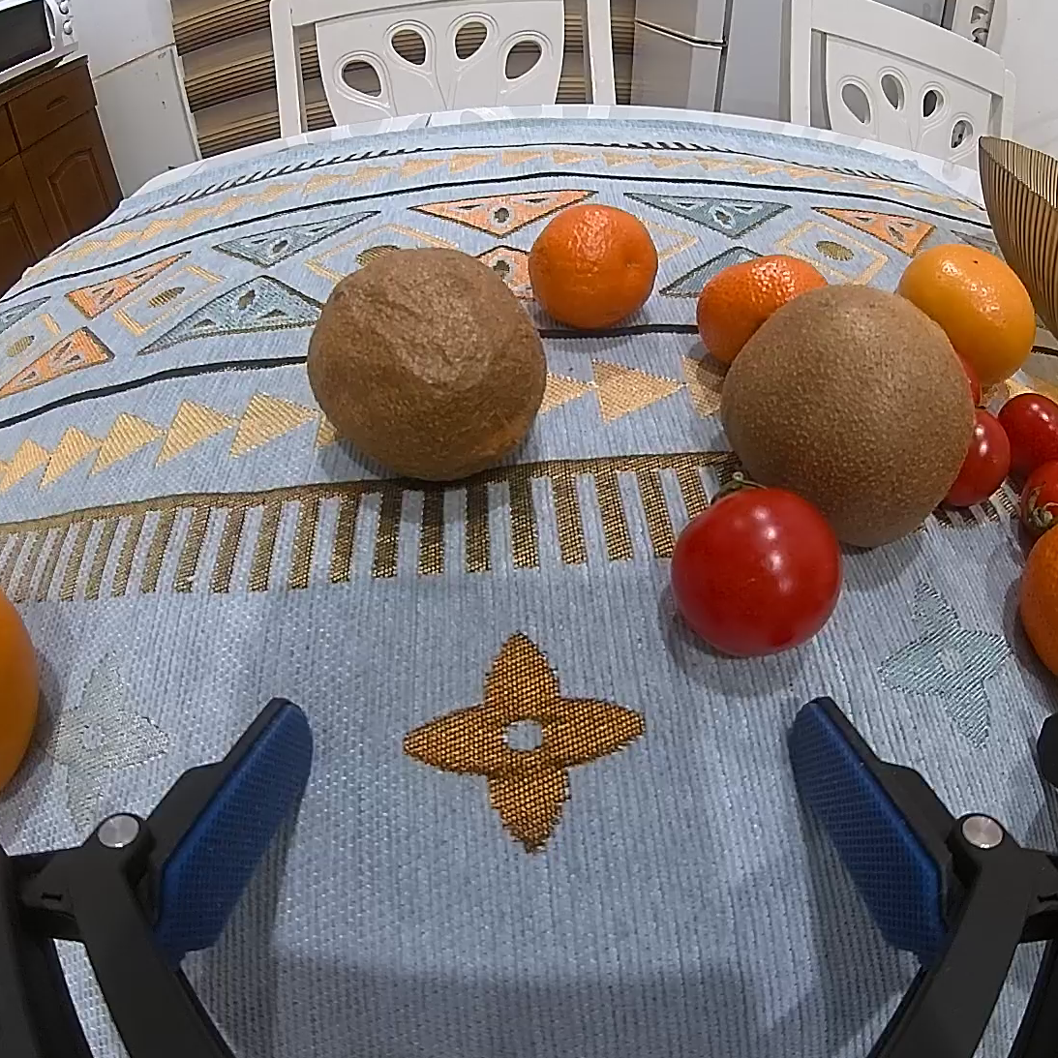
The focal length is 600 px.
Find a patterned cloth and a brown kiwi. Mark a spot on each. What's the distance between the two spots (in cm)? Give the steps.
Patterned cloth: pixel (551, 914), depth ~ 9.1 cm
Brown kiwi: pixel (428, 368), depth ~ 11.9 cm
Difference in the image plane ~ 10.5 cm
Depth difference = 11.9 - 9.1 = 2.8 cm
Total distance = sqrt(difference in the image plane**2 + depth difference**2) = sqrt(10.5**2 + 2.8**2) = 10.9 cm
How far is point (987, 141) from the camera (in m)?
0.20
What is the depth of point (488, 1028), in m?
0.08
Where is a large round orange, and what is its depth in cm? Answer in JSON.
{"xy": [594, 255], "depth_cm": 16.4}
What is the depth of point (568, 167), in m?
0.26
